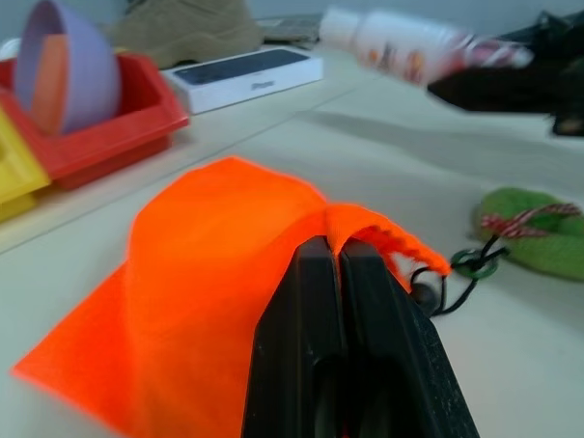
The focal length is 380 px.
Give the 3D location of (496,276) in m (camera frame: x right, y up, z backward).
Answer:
(0.104, -0.029, -0.191)

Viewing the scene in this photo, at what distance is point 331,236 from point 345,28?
22.7 cm

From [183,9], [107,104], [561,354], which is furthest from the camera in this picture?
[183,9]

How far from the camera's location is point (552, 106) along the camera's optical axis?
0.202 meters

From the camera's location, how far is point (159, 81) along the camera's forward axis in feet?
1.041

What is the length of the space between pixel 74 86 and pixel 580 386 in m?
0.349

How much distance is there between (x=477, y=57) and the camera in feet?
0.727

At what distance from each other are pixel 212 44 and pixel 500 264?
0.483 meters

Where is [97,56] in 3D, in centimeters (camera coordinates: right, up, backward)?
(-15.5, 12.9, -30.0)

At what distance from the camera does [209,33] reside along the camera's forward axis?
0.526 m

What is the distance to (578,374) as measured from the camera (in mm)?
146

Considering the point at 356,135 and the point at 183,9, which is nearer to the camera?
the point at 356,135

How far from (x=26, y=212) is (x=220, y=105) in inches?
8.62

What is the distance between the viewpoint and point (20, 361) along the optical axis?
164mm

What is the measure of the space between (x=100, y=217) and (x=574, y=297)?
280 millimetres

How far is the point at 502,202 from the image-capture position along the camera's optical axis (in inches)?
8.53

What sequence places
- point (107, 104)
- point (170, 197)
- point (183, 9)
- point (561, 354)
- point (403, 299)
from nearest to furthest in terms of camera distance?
point (403, 299), point (561, 354), point (170, 197), point (107, 104), point (183, 9)

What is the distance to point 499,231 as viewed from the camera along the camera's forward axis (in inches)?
7.86

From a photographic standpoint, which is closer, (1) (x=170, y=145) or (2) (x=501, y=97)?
(2) (x=501, y=97)

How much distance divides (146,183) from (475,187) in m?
0.240

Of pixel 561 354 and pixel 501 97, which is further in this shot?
pixel 501 97

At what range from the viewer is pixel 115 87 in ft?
1.041

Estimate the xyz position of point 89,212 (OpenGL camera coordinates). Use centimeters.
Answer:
(-14.3, 0.4, -26.6)
